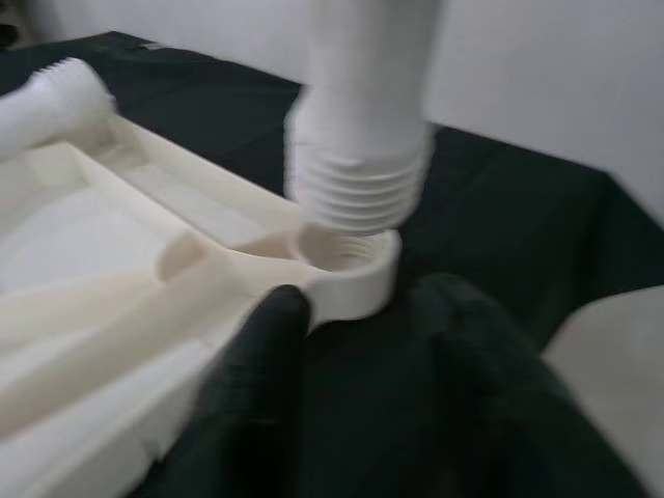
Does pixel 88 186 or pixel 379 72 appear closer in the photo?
pixel 379 72

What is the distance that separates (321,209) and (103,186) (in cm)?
21.5

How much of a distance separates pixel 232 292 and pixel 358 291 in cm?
6.3

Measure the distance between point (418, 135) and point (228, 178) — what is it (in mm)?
156

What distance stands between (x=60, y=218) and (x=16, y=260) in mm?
43

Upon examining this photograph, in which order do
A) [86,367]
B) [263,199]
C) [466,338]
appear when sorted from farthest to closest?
[263,199]
[86,367]
[466,338]

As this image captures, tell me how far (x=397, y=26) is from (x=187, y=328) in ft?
0.496

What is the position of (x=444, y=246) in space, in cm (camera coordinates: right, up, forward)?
(6.5, 0.1, 25.5)

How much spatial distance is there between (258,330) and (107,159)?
31.4 centimetres

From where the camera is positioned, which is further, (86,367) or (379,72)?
(86,367)

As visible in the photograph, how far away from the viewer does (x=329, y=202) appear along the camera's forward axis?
155mm

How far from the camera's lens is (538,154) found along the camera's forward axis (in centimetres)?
33.4

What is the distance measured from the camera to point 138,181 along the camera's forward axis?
1.016 ft

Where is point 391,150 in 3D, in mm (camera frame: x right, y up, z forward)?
(18, 32, 141)

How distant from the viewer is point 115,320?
0.200 m

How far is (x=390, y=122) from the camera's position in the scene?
13.6 centimetres

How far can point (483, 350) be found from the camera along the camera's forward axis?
0.221ft

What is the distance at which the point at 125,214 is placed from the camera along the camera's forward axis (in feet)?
0.936

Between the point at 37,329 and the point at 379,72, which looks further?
the point at 37,329

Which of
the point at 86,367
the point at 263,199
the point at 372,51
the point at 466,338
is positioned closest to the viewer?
the point at 466,338

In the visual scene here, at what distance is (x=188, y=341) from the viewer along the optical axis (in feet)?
0.622

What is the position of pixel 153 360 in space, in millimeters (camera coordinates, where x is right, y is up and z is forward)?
(-78, -48, 181)

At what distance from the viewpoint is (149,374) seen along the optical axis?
0.175 meters
